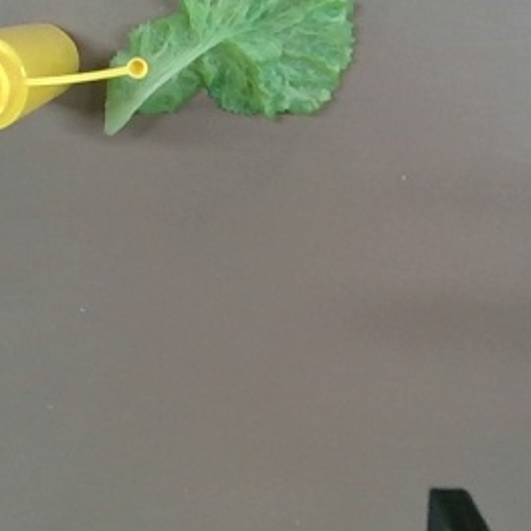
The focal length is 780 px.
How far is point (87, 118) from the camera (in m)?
0.519
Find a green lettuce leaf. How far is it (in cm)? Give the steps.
Location: (259, 35)
Endpoints: (129, 40), (350, 18)
Size in pixels = √((350 - 129)² + (40 - 18)²) = 222 px
True size ≈ 13.8 cm
Depth = focal length · true size / size in pixels = 780 · 13.8 / 222 = 48.5 cm
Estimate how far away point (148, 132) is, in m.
0.522
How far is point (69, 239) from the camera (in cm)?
54.2
